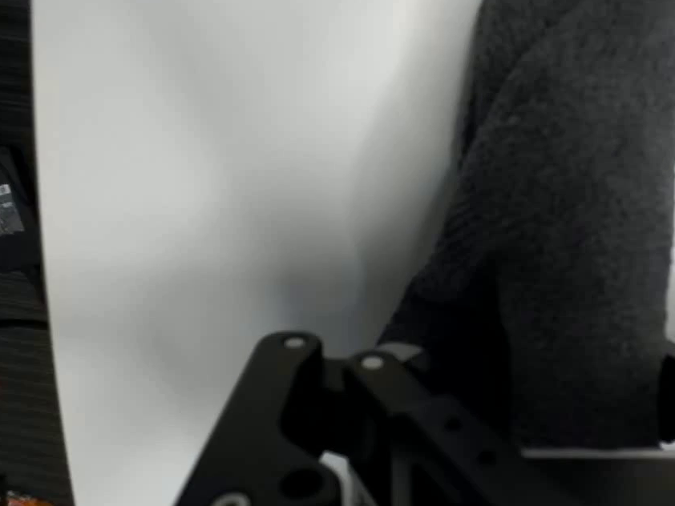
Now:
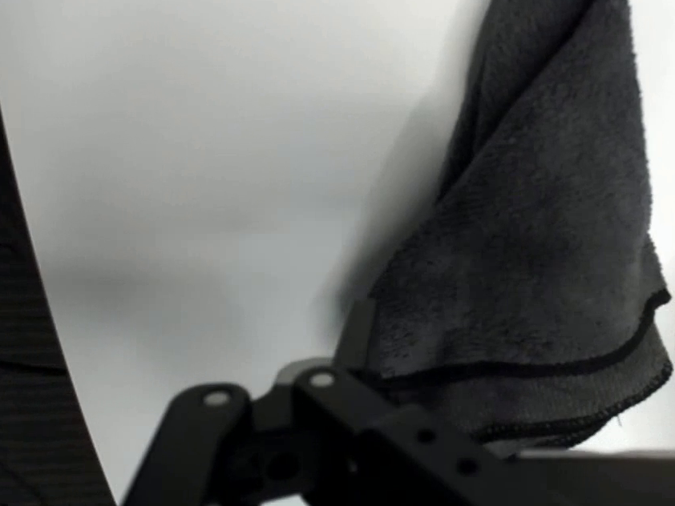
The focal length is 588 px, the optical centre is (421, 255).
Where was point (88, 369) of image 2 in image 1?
[70, 333]
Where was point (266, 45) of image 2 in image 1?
out of view
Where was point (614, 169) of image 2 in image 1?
moved
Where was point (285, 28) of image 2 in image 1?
out of view
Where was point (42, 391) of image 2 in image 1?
hidden
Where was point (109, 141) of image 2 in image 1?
[135, 55]
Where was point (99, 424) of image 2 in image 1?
[71, 403]
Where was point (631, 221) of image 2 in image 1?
moved
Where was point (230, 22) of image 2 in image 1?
out of view
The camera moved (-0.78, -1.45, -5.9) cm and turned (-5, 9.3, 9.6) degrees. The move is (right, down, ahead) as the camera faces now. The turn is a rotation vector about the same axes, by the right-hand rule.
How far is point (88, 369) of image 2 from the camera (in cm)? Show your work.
Match in image 1: (70, 333)
Lens distortion: small
With the camera's turn undone = (70, 333) rotated by (5, -9.3, -9.6) degrees = (-52, 359)
Shift in x = -52 − 88 = -140 px
Pixels from centre = -52 − 421 = -473 px
Depth = (focal length × move right − pixels from centre × move ahead) ÷ shift = (588 × (-0.78) − (-473) × (-5.9)) ÷ (-140) = (-458.64 − 2790.7) ÷ (-140) = -3249.34 ÷ (-140) = 23.2 cm
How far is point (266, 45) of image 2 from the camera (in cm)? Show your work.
Match in image 1: out of view, so can't triangulate
Depth ≈ 20.4 cm
